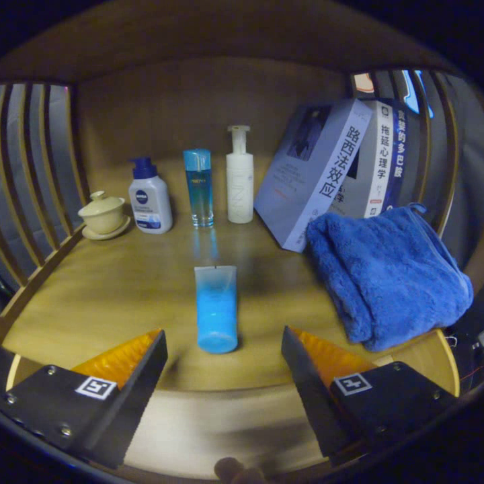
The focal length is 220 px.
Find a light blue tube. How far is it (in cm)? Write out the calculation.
Location: (216, 310)
Edge pixels: (197, 310), (236, 309)
Apparent size = sqrt((236 - 197)^2 + (310 - 309)^2) = 39 px
Actual size ≈ 3.0 cm
Depth = focal length * actual size / apparent size = 220 * 3.0 / 39 = 16.9 cm
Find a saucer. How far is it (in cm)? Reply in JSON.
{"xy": [88, 232], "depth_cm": 31.2}
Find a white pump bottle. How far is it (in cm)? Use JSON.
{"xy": [240, 160], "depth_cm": 30.3}
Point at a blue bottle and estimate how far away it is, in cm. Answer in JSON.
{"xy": [198, 167], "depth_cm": 29.1}
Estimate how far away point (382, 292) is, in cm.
13.9
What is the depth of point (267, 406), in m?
0.116
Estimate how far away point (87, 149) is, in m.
0.308
